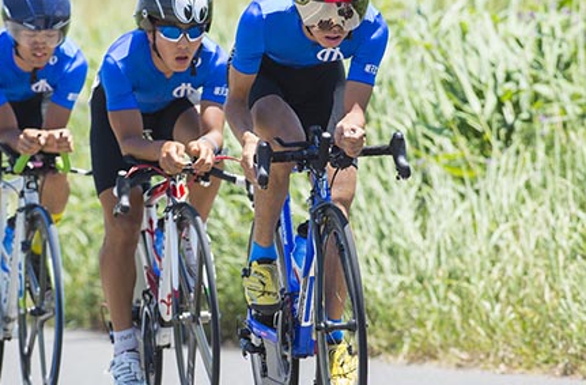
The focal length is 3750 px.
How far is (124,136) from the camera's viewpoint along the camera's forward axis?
16.9 meters

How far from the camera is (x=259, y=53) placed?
15.8m

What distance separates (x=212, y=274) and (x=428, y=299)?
5195 mm

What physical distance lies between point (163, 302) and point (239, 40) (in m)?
1.72

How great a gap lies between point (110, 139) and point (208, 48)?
25.7 inches

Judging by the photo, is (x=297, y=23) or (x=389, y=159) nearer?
(x=297, y=23)

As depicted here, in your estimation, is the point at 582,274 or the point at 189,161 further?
the point at 582,274

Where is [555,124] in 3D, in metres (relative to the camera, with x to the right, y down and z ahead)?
(1.62, -0.42, 23.20)

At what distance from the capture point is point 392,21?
26.2 meters

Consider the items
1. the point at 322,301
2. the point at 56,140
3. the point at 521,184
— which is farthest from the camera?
the point at 521,184

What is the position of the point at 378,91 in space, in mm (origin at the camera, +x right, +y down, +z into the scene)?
(564, -662, 24694)

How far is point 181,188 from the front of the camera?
1704 centimetres

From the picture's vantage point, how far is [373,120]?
80.1 feet

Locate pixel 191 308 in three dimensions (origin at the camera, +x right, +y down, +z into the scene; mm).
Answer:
(-457, 518, 16824)

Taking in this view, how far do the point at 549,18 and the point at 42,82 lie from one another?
6394 millimetres

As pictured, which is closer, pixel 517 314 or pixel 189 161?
pixel 189 161

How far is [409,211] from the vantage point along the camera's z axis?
73.1 ft

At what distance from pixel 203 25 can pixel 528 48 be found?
7719 mm

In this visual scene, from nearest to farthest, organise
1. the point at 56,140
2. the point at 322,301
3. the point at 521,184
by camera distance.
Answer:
1. the point at 322,301
2. the point at 56,140
3. the point at 521,184

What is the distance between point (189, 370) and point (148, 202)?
0.88 meters

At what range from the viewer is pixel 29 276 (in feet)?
61.2

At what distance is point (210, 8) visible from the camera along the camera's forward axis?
16.9m

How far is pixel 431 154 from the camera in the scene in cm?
2365
